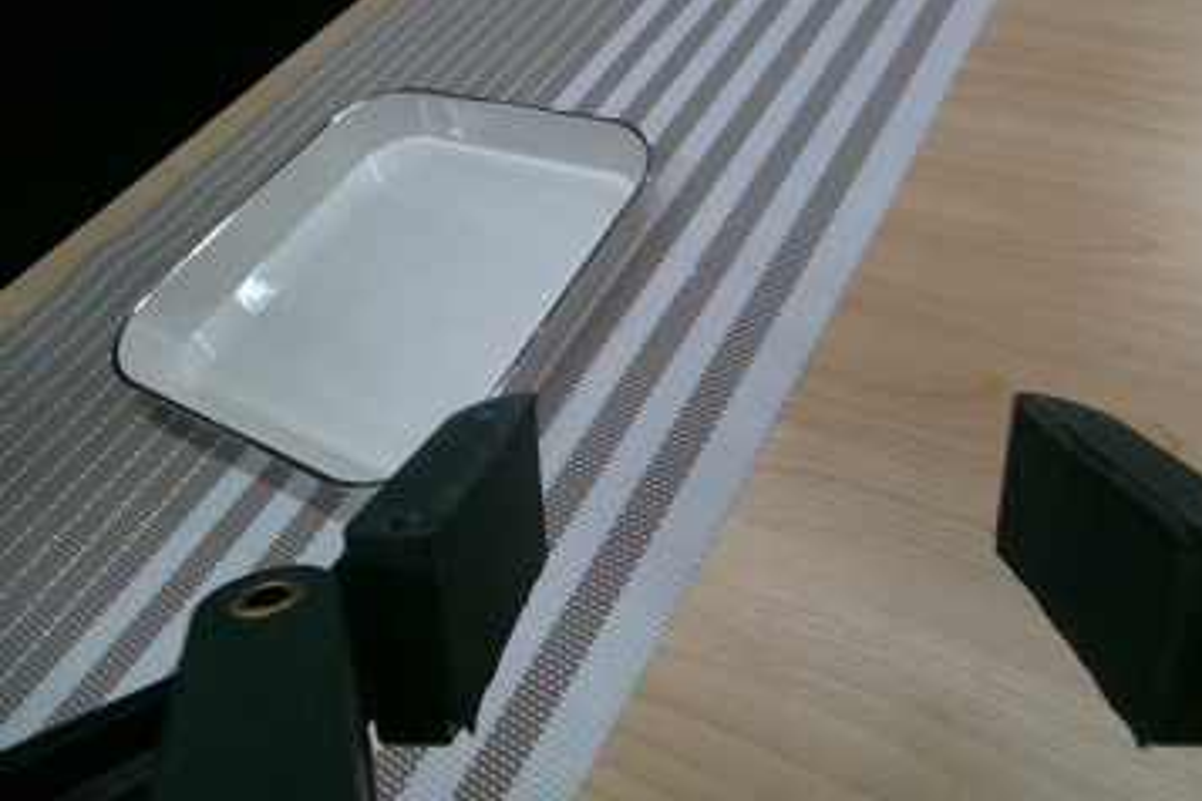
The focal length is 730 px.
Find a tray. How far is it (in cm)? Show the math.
Position in the image: (385, 260)
Edges: (230, 429), (558, 114)
Span in the image = √((558 - 230)² + (429 - 114)²) = 455 px
Real span ≈ 15.4 cm
Distance = focal length × real span / span in the image = 730 × 15.4 / 455 = 24.7 cm
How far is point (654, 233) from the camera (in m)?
0.240
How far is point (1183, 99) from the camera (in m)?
0.226
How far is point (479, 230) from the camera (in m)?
0.259
